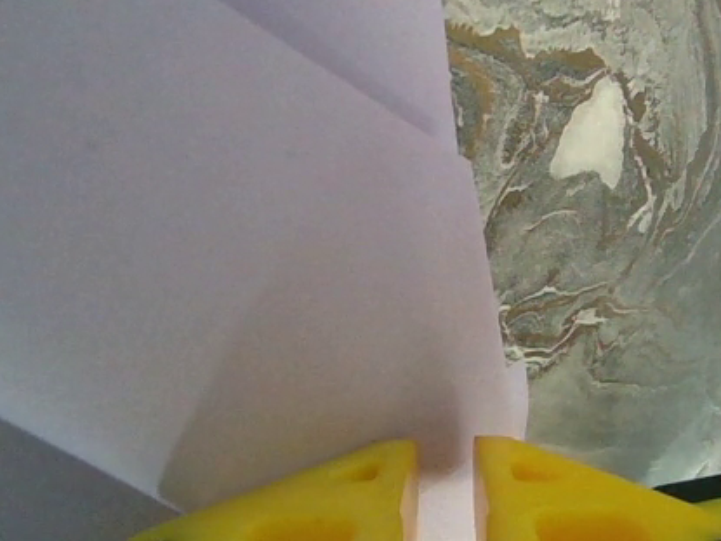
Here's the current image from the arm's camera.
Of pixel 607,501 and pixel 690,176, the more distant from the viewpoint is pixel 690,176.
The picture puts pixel 322,286 at a depth of 95 mm.
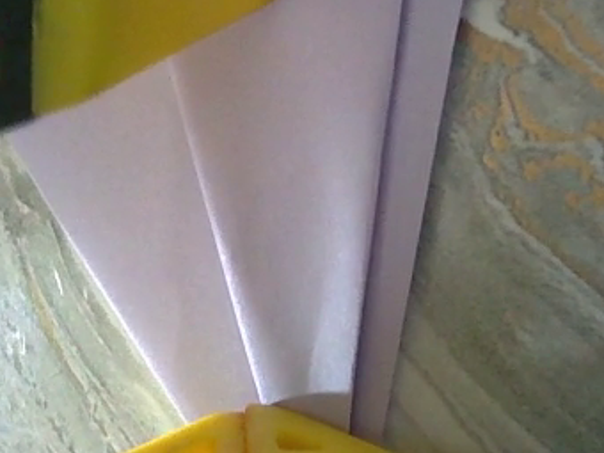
Of pixel 0,398 and pixel 155,144, the more distant from the viewpoint is pixel 0,398.
The picture puts pixel 141,95 at a depth of 95 mm.
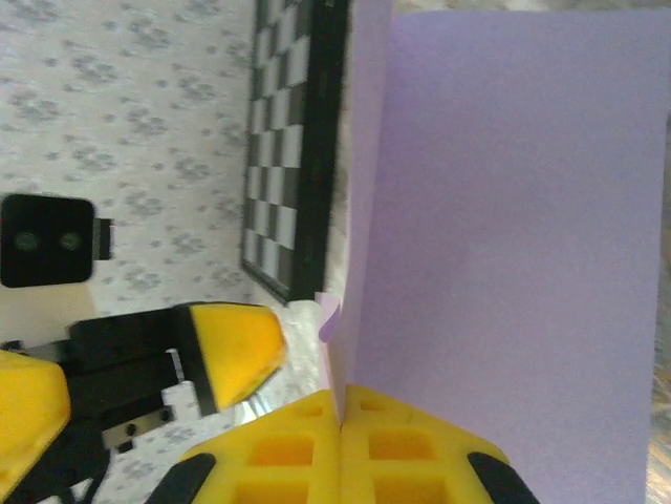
Of pixel 47,284 and pixel 18,415, the more distant from the viewpoint is pixel 47,284.
The picture puts pixel 464,279 at a depth of 202 mm.
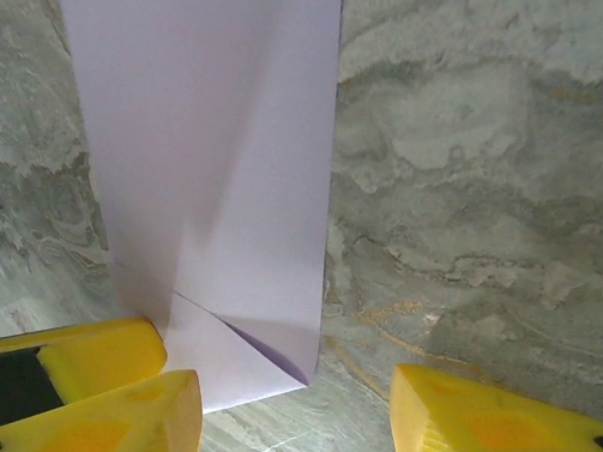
Of pixel 102,139 and pixel 571,235, the more distant from the viewpoint is pixel 102,139.
The picture puts pixel 387,161 at a depth of 88 mm.
